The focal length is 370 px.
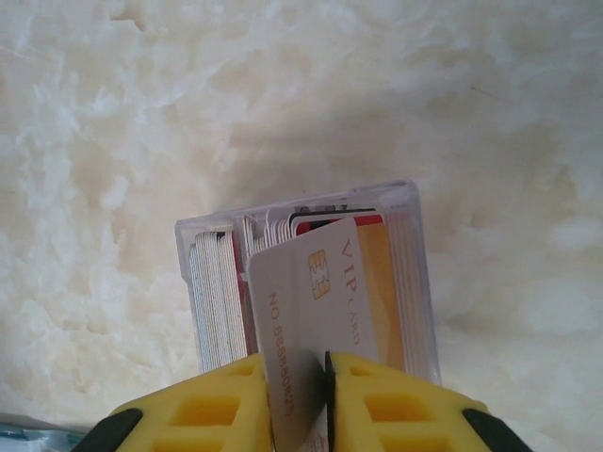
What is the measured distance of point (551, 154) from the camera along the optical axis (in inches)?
5.65

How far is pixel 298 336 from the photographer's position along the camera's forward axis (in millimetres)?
81

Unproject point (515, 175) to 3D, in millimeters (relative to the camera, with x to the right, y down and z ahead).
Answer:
(86, -22, 148)

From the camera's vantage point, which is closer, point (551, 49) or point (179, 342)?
point (551, 49)

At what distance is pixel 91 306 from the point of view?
240mm

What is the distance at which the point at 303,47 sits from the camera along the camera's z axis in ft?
0.586

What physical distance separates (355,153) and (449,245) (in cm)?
5.9

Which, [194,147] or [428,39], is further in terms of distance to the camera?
[194,147]

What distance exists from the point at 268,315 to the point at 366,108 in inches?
4.94

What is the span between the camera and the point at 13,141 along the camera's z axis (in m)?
0.262

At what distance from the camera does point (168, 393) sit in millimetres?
69

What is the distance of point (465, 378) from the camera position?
0.521 ft

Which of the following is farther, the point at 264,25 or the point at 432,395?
the point at 264,25

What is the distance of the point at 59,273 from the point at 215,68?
174 mm

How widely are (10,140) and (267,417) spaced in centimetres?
29.7

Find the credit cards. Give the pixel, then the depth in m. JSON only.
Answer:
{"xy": [221, 292], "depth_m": 0.135}

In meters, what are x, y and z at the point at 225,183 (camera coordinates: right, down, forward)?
(-0.041, -0.025, 0.198)

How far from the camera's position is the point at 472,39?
0.498 feet
